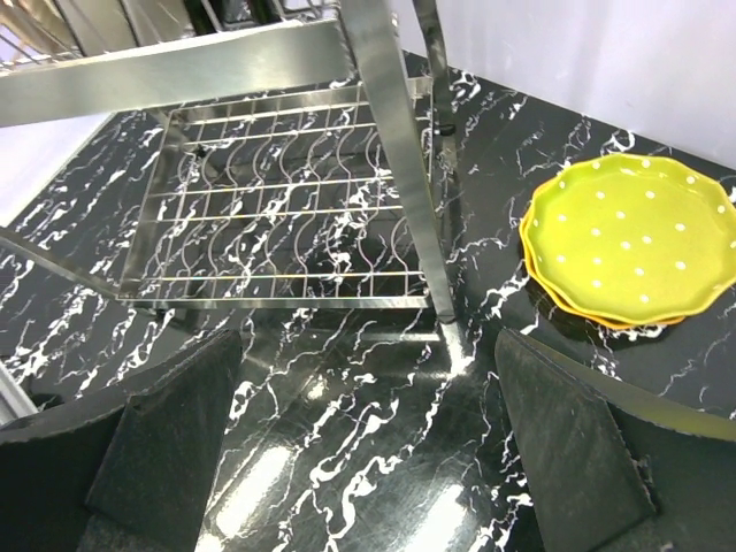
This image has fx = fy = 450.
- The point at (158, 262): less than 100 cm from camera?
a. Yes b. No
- a
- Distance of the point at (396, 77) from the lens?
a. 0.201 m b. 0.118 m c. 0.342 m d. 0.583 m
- a
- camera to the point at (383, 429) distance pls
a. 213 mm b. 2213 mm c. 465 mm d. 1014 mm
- c
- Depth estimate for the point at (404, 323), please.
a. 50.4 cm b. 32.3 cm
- a
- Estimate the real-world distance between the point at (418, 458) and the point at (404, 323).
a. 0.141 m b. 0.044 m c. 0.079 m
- a
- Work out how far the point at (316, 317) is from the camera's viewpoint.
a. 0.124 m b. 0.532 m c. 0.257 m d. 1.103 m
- b
